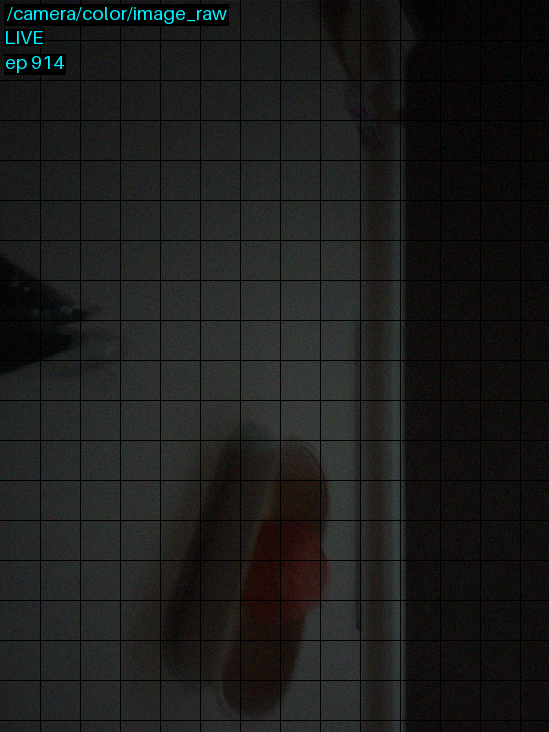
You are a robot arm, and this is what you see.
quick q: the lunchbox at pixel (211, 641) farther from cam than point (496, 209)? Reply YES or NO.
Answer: NO
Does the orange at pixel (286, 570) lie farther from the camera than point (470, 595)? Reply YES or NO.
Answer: NO
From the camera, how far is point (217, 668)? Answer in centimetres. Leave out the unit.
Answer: 30.5
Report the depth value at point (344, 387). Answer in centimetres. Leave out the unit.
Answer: 60.9
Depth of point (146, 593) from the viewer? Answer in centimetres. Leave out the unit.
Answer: 32.4
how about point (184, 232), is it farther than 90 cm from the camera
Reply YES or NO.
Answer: NO
